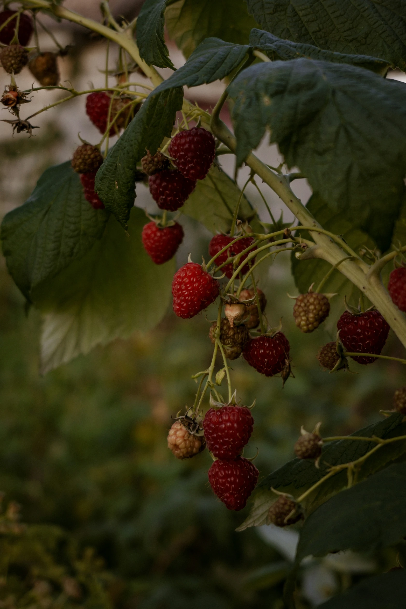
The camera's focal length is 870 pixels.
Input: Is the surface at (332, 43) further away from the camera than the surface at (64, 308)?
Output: No.
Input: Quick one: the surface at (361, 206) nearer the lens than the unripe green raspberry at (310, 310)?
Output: Yes.
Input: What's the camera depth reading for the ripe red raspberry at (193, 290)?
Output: 12.4 inches, roughly.
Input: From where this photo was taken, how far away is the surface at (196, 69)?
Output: Roughly 11.1 inches.
